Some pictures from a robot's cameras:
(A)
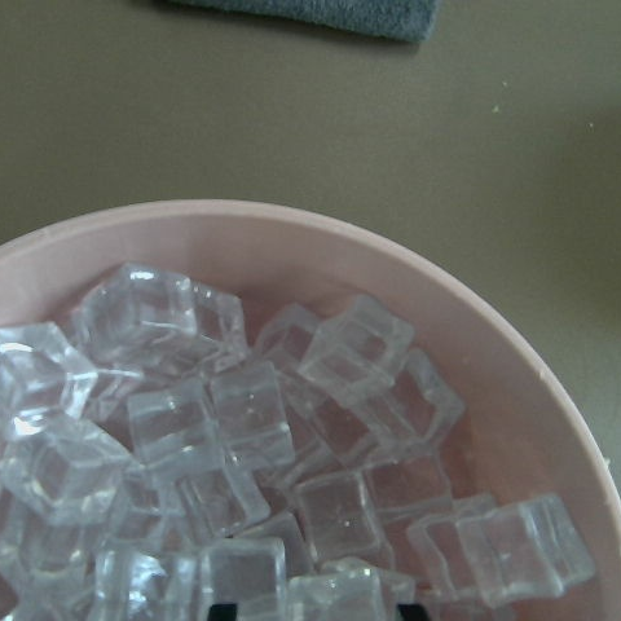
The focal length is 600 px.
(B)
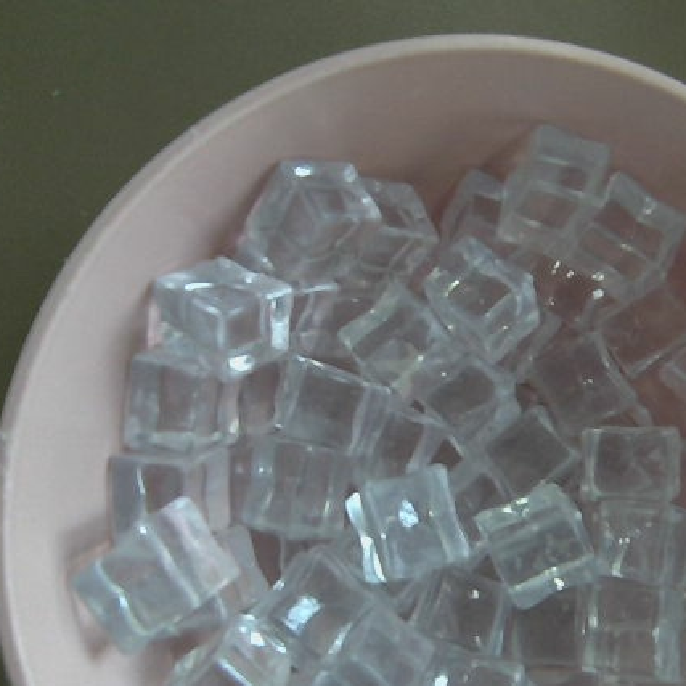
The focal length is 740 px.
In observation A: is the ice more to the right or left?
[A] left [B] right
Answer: B
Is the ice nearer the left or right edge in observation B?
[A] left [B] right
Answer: B
